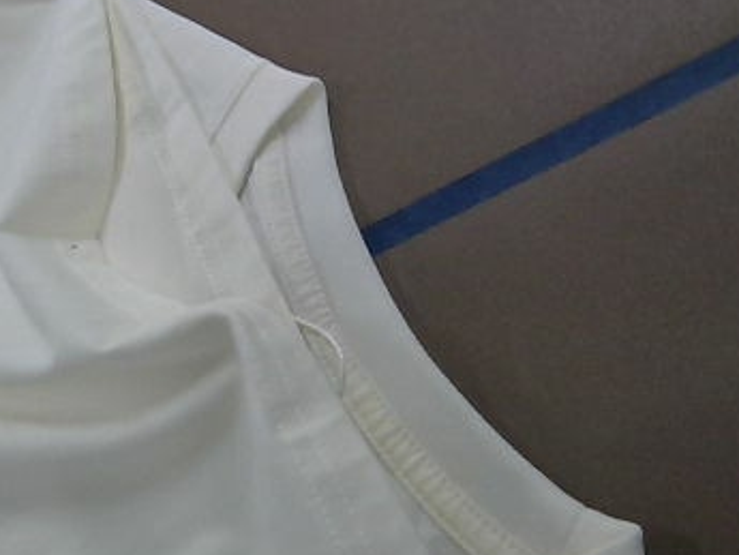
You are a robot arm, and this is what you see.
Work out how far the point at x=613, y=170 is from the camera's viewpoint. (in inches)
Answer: Approximately 10.9 in
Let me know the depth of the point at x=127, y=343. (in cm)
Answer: Approximately 29.4 cm
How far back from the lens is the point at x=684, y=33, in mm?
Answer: Approximately 280 mm
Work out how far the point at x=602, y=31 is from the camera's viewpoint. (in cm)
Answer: Approximately 28.9 cm
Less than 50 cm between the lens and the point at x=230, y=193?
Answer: Yes
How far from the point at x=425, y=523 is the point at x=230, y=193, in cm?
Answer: Approximately 12.2 cm
